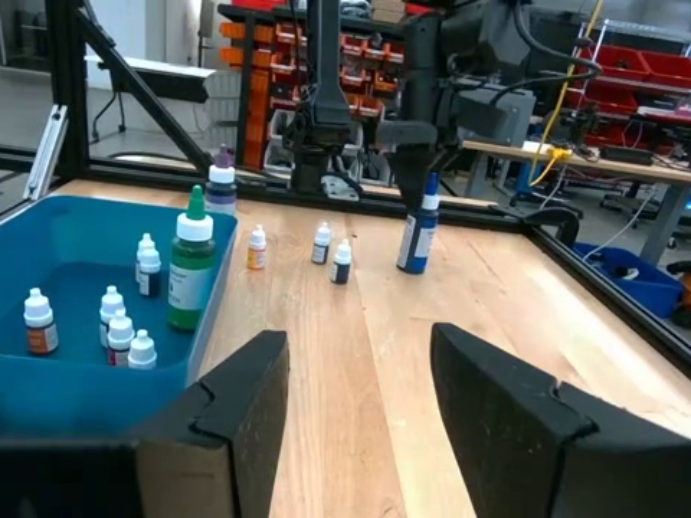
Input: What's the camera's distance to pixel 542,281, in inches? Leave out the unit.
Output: 23.9
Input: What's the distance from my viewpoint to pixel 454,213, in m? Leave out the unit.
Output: 0.766
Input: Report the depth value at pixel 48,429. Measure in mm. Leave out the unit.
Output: 236
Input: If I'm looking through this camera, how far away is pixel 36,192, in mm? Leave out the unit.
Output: 595
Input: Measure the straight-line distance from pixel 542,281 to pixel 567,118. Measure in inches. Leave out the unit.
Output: 96.6
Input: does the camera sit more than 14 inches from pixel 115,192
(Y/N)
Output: Y
